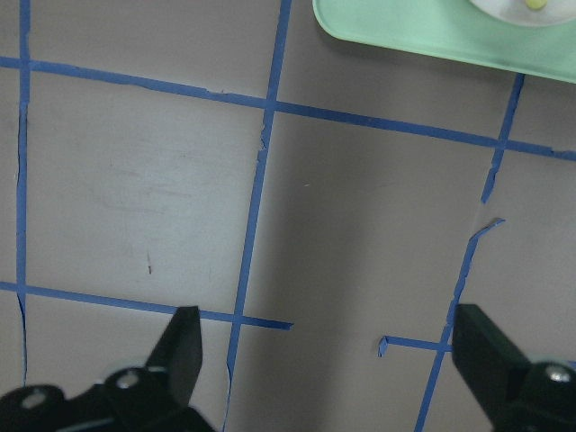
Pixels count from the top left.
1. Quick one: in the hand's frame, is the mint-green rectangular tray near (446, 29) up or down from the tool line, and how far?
Move 16.0 cm up.
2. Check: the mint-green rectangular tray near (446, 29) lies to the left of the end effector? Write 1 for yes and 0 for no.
0
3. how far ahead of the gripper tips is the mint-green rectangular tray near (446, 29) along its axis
About 27.6 cm, forward only.
